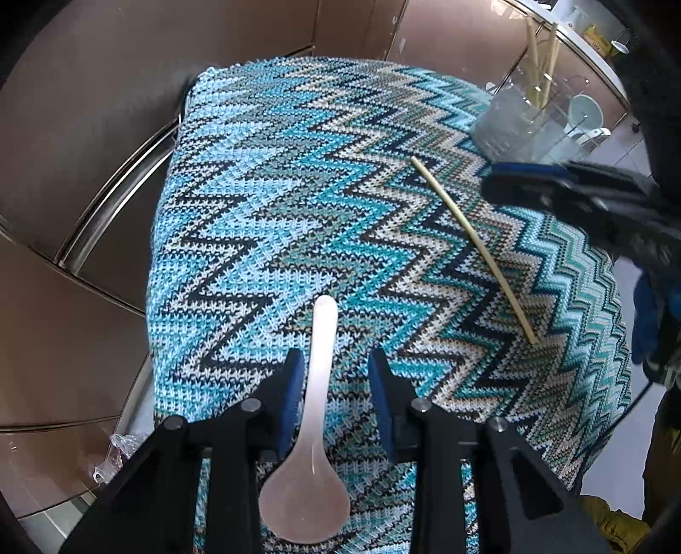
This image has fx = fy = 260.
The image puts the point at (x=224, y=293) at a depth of 15.2 centimeters.
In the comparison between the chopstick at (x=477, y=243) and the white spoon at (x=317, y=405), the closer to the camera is the white spoon.
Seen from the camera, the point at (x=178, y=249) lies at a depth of 15.3 centimeters.
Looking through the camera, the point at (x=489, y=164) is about 23.8 centimeters away.
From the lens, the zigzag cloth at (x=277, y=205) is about 17.7 centimeters away.
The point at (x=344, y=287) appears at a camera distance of 16.6 centimeters.
